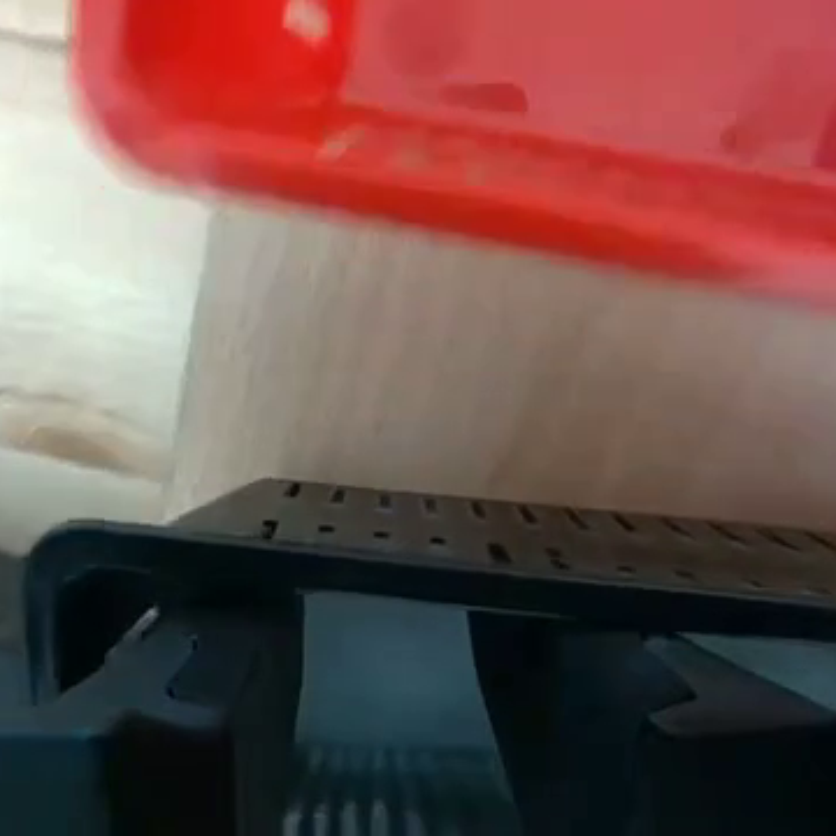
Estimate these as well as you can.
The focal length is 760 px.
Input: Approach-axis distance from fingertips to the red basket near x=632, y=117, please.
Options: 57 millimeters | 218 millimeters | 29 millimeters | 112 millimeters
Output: 57 millimeters
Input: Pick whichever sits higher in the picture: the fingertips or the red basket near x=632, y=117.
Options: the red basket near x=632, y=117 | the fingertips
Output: the red basket near x=632, y=117
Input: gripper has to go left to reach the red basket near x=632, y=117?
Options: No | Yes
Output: No
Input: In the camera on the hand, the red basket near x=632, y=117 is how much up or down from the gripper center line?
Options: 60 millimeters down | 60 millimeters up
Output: 60 millimeters up
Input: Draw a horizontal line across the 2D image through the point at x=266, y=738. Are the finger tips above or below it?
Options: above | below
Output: above
